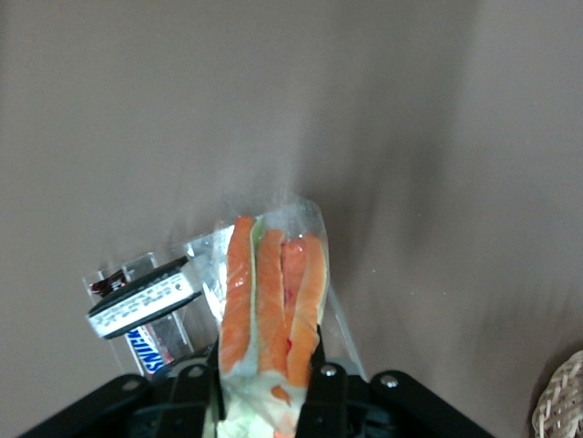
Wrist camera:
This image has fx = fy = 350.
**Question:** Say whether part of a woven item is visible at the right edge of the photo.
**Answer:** Yes, it is.

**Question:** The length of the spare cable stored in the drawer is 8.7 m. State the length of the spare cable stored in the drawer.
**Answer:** The spare cable is 8.7 m long.

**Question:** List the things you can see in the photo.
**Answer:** A wrapped sandwich, a black gripper, a clear item with a black and white strip and blue lettering, and part of a woven item on a grey surface.

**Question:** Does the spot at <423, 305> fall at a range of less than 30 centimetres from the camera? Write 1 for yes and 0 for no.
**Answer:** 0

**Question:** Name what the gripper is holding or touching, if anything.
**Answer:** A wrapped sandwich

